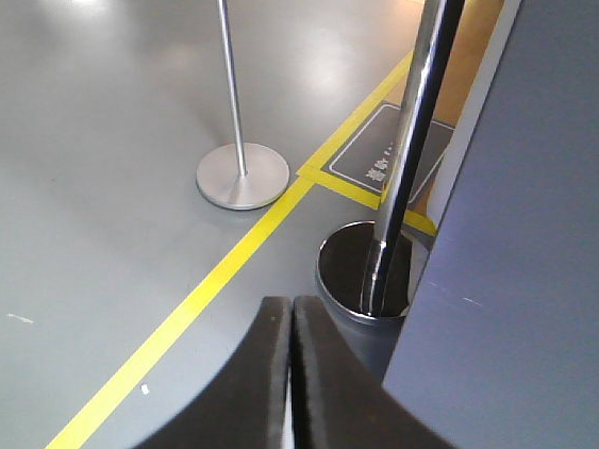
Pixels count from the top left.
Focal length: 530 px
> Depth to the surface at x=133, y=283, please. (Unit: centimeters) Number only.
124.3
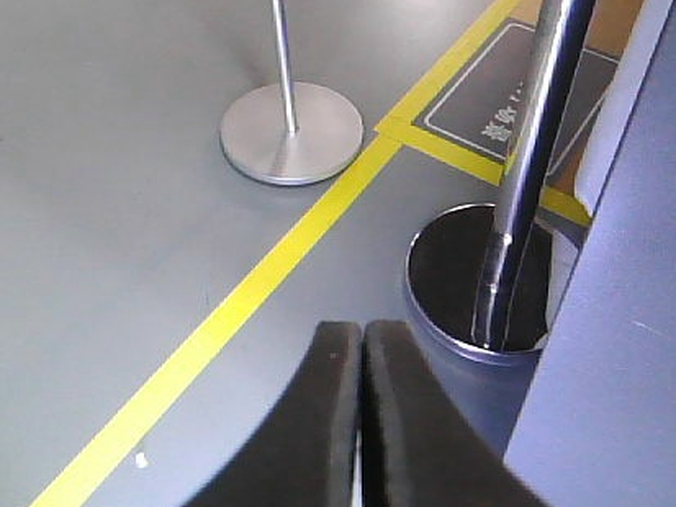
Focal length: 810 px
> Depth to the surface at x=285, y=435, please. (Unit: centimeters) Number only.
8.9
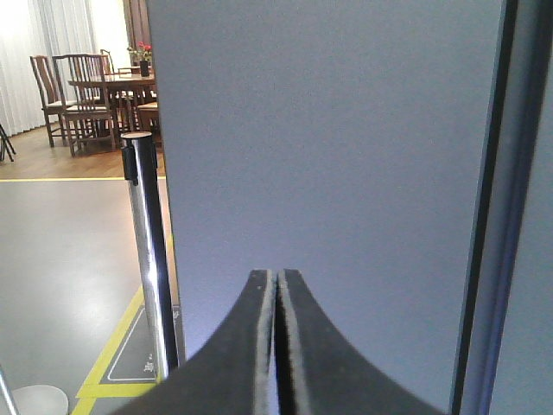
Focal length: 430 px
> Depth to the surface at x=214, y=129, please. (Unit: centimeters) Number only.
51.0
